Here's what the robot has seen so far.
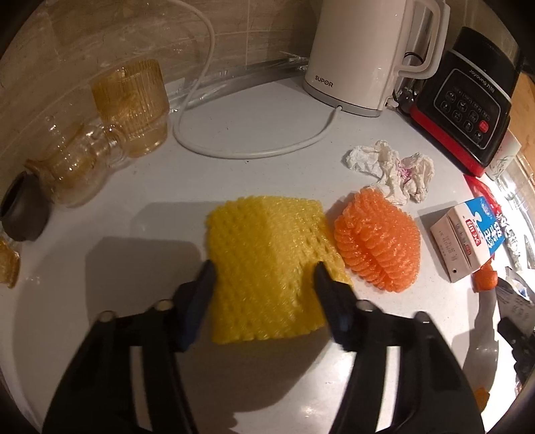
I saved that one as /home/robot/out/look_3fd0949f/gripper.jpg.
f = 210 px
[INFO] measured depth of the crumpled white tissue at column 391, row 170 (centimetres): 17.7
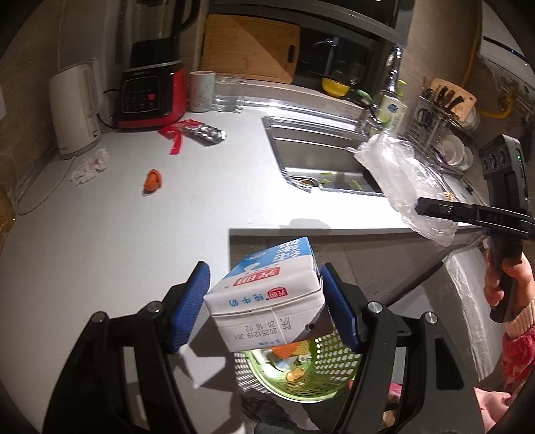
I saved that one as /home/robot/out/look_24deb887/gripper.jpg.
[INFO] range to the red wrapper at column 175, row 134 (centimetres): 45.0
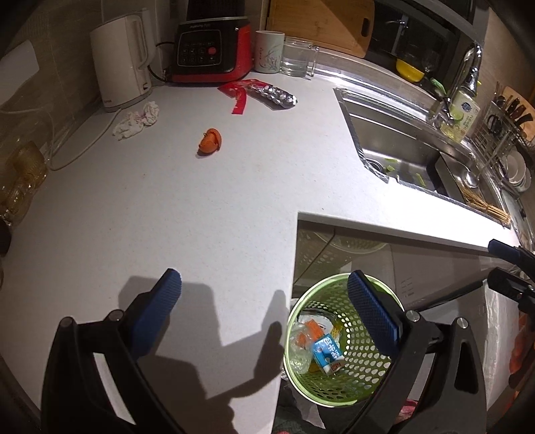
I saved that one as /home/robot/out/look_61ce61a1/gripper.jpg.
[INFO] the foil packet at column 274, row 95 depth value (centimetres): 39.2
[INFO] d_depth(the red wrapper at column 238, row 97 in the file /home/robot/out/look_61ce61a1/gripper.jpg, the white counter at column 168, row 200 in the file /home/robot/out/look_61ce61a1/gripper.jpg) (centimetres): 15.5
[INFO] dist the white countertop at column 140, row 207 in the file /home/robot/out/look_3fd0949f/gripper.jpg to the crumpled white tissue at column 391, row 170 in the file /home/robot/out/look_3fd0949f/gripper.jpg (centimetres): 23.7
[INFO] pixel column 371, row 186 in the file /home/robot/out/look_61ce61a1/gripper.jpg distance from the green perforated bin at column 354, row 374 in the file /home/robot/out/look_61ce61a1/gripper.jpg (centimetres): 42.0
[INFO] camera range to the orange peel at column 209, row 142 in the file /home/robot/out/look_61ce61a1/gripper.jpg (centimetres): 27.2
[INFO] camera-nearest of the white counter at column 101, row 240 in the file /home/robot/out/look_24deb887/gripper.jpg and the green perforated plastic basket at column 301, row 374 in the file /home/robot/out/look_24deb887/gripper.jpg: white counter
